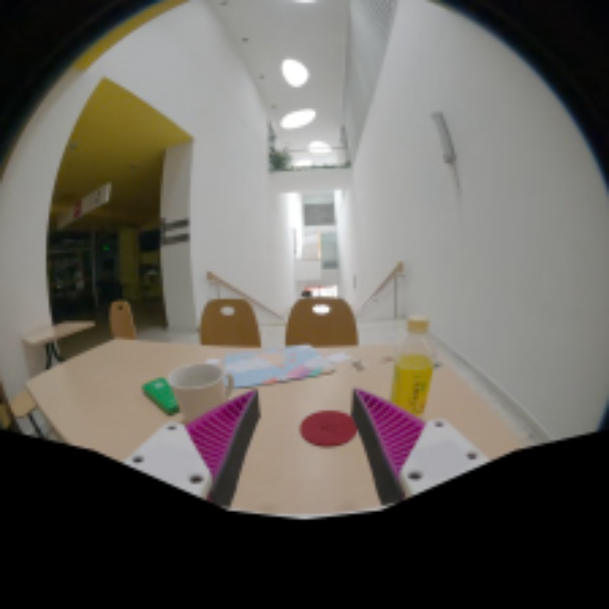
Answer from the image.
Estimate how far the cream mug seen at 199,390 lies from point 496,270 in the physical scene. Answer in m. Reply in plain English.

approx 1.8 m

Find the yellow bottle. Give the pixel, then the depth in m.

414,371, 0.3 m

Can you tell how far the red round coaster seen at 330,428 is from the camera in m? Reply in plain English.

That's 0.3 m.

Which is nearest the camera out of the light wooden table seen at 273,463 and point 485,365? Reply in plain English.

The light wooden table seen at 273,463 is nearer the lens.

